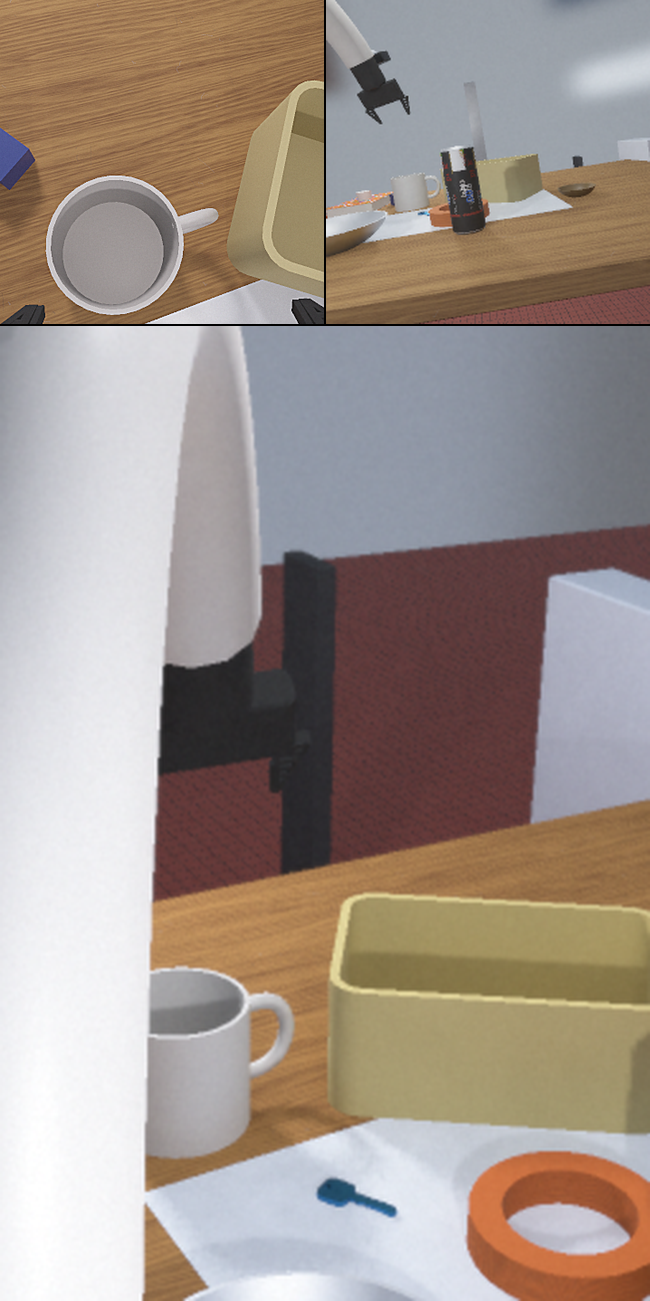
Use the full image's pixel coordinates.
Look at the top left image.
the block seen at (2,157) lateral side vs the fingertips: left
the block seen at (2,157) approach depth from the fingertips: 21.2 cm
